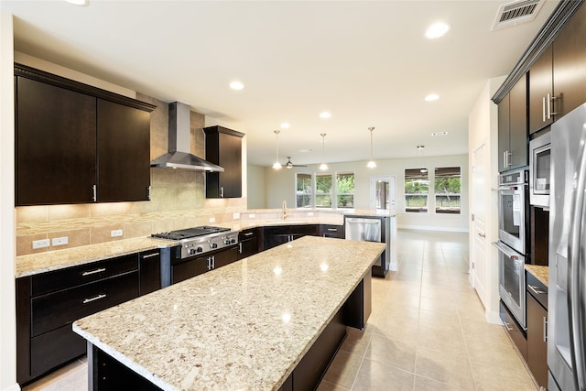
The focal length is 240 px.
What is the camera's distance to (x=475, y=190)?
3359mm

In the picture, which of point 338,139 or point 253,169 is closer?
point 338,139

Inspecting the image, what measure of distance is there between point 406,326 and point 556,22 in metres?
2.75

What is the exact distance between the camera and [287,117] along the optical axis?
407 cm

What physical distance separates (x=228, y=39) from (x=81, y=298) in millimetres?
2463

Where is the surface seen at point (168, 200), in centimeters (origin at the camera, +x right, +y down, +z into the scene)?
(-172, 8, 339)

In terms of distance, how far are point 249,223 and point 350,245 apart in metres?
2.39

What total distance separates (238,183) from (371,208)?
6615 mm

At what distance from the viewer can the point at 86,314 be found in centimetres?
209

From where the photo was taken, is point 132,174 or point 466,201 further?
point 466,201

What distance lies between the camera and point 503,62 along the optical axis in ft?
7.72

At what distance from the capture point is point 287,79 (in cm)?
267

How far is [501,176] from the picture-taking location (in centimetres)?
246

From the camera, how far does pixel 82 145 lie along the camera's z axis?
2.31 meters

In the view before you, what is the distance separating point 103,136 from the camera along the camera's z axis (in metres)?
2.47

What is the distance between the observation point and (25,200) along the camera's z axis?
192 cm

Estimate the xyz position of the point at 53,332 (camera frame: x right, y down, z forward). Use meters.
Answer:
(-1.87, 1.07, 1.91)

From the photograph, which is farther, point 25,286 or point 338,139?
point 338,139

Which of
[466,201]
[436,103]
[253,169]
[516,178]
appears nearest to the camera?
[516,178]

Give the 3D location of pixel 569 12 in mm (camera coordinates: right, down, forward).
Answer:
(1633, -1083, 1445)

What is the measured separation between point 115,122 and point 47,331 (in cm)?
195

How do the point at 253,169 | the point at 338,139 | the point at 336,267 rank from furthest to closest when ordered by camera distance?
the point at 253,169
the point at 338,139
the point at 336,267

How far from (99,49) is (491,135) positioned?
3.94m
